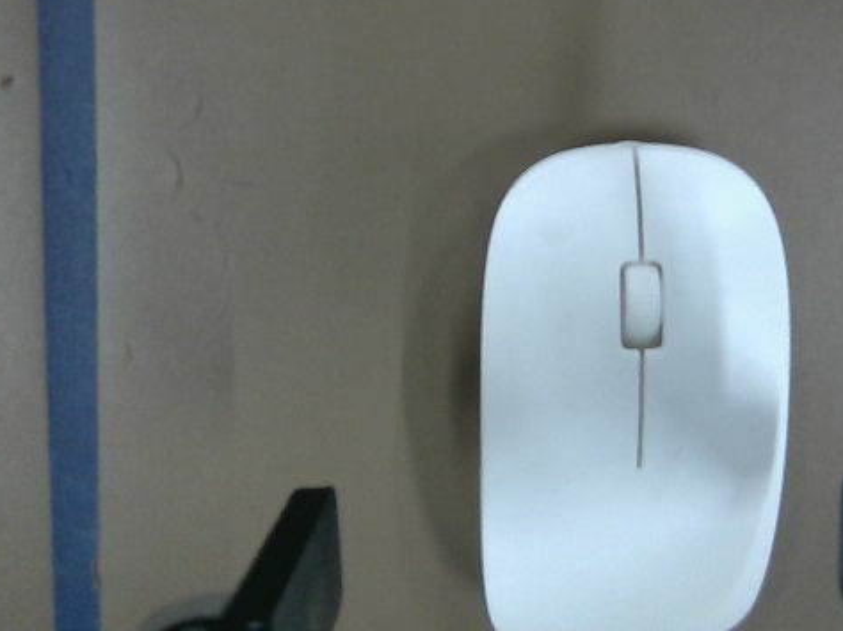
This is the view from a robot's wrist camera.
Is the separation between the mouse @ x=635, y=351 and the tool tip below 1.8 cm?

no

